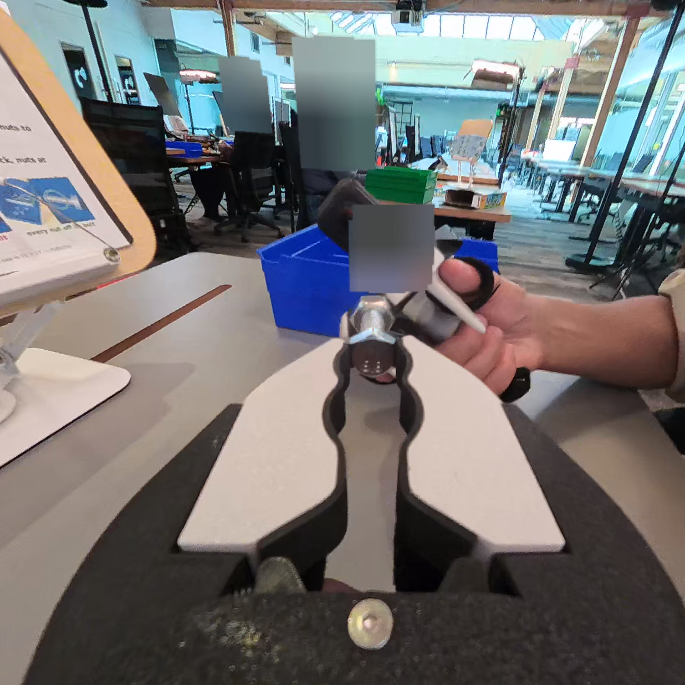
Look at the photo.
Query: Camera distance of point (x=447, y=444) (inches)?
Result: Approx. 3.1 inches
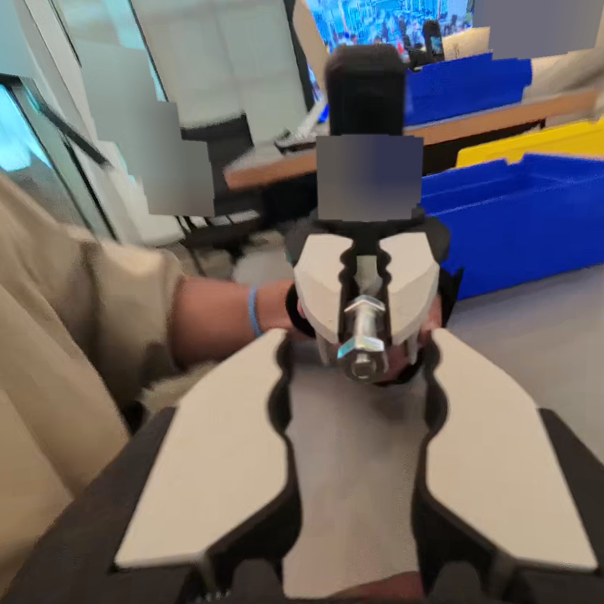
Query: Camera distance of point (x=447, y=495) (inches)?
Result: Approx. 2.5 inches
